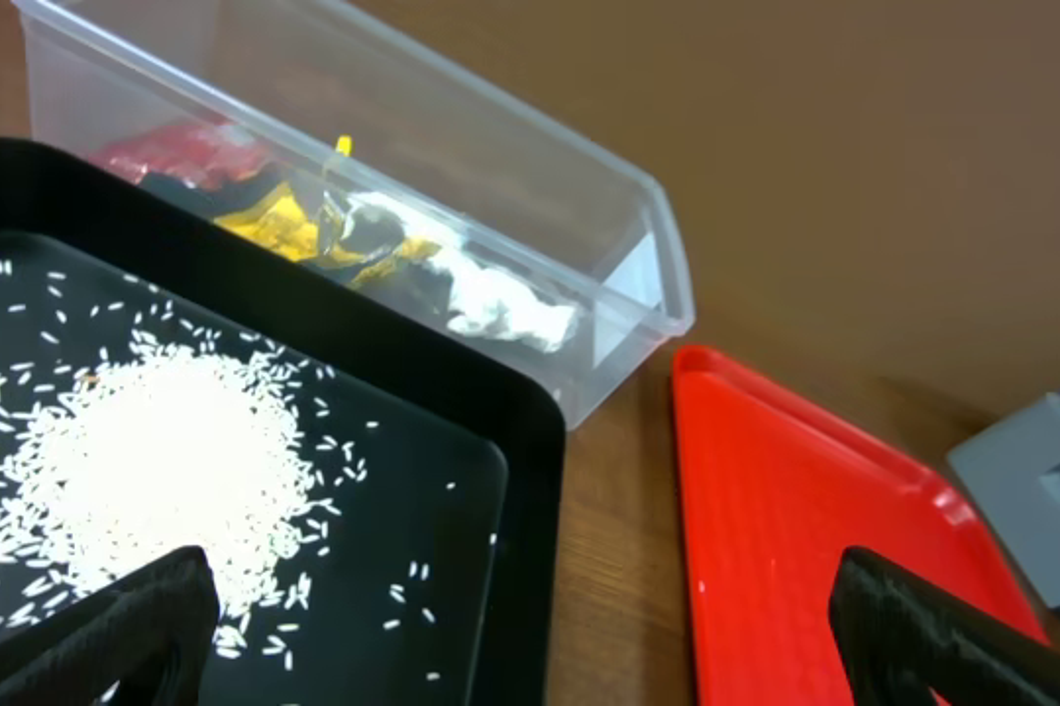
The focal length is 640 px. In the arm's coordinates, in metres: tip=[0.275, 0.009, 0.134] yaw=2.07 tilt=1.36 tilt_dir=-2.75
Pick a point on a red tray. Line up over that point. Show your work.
Red tray: at (799, 489)
Where the gripper would land: below the image
Gap right in the image ≈ 0.289 m
Gap up in the image ≈ 0.229 m
Image right, in the arm's axes = (cos(yaw), sin(yaw)) = (cos(2.07), sin(2.07)) = (-0.479, 0.878)
Image up, in the arm's axes = (-sin(yaw), cos(yaw)) = (-0.878, -0.479)
Move = gap right × image right + gap up × image up = 0.289 × (-0.479, 0.878) + 0.229 × (-0.878, -0.479) = (-0.339, 0.144) m
Target = tip + move = (0.275, 0.009) + (-0.339, 0.144) = (-0.064, 0.153) m
Length of the move = √((-0.339)² + 0.144²) = 0.368 m
Already lined up (within 0.02 m)? 0.368 ≥ 0.02, so no
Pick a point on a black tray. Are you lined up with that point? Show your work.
Black tray: at (2, 199)
Where the gripper would land: below the image
Gap right in the image ≈ -0.180 m
Gap up in the image ≈ 0.190 m
Image right, in the arm's axes = (cos(yaw), sin(yaw)) = (cos(2.07), sin(2.07)) = (-0.479, 0.878)
Image up, in the arm's axes = (-sin(yaw), cos(yaw)) = (-0.878, -0.479)
Move = gap right × image right + gap up × image up = -0.180 × (-0.479, 0.878) + 0.190 × (-0.878, -0.479) = (-0.081, -0.249) m
Target = tip + move = (0.275, 0.009) + (-0.081, -0.249) = (0.194, -0.240) m
Length of the move = √((-0.081)² + (-0.249)²) = 0.262 m
Lined up (within 0.02 m)? 0.262 ≥ 0.02, so no
